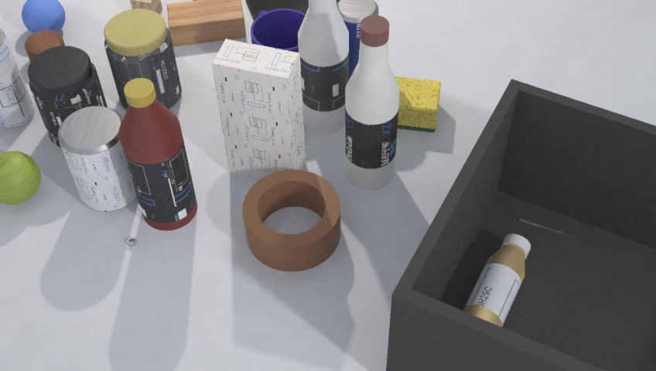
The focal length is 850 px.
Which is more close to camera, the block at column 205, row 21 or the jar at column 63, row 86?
The jar
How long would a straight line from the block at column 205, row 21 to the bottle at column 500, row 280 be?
55.7 cm
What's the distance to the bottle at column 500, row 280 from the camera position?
88.9 cm
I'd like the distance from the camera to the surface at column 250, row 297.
93.5 cm
